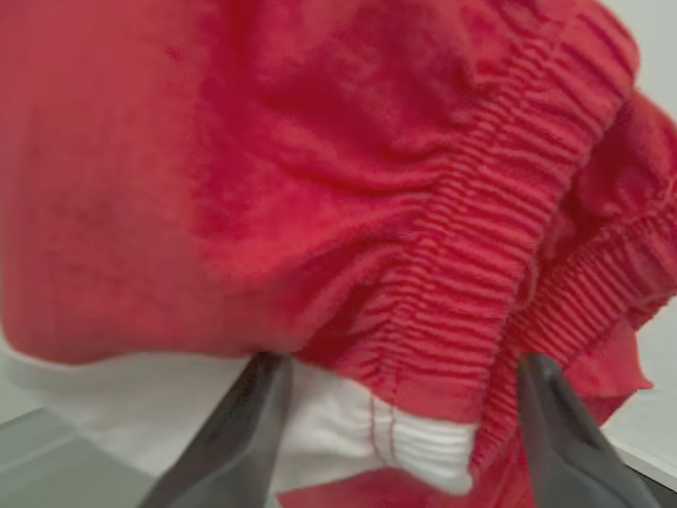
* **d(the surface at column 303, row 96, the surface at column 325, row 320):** 0.037 metres
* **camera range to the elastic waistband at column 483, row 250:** 0.097 metres
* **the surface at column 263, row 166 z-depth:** 0.100 metres
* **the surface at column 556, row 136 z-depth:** 0.094 metres
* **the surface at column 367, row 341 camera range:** 0.105 metres
